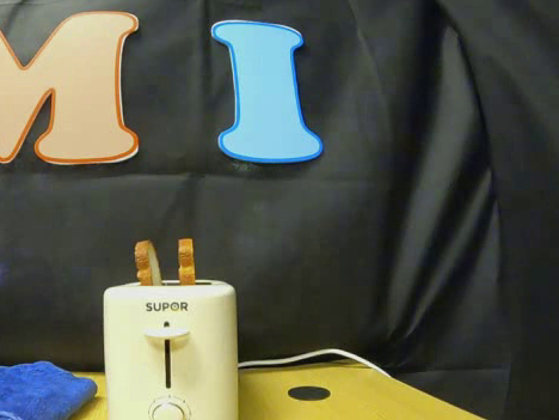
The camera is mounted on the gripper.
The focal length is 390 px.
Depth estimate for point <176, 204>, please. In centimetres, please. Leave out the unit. 56
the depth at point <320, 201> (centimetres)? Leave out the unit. 62
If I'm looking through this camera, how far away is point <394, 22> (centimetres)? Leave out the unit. 75
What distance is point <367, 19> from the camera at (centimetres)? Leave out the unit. 74
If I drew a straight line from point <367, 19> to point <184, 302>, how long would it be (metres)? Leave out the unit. 0.77
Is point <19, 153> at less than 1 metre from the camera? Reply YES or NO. YES
